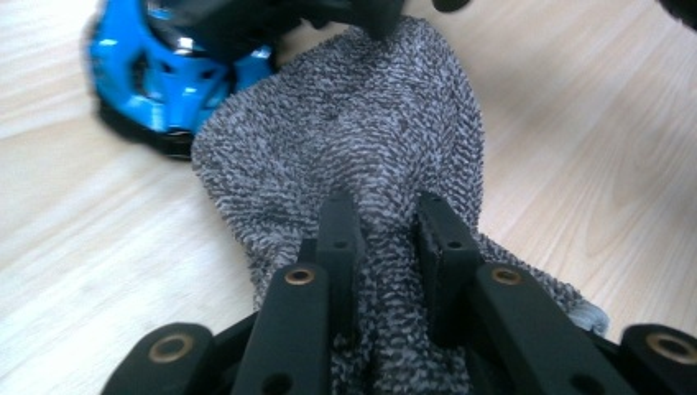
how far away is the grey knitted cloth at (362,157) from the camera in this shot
9 centimeters
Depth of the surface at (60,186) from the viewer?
13 centimeters
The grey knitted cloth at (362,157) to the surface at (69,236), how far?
11 centimeters
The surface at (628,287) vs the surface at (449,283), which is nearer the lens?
the surface at (449,283)
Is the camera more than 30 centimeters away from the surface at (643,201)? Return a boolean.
false
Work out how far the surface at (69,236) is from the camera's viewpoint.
12 centimeters
